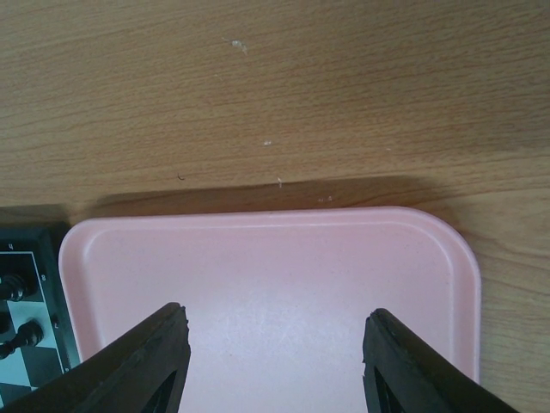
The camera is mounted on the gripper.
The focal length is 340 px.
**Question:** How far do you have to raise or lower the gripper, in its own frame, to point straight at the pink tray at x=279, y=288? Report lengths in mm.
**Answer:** 42 down

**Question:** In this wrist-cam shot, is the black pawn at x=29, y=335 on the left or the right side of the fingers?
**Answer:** left

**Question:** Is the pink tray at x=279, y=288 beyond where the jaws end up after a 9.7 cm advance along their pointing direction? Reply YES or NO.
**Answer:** NO

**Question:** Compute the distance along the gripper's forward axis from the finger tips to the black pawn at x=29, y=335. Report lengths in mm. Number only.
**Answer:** 79

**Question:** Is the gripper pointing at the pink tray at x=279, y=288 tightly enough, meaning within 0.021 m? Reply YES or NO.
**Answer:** NO

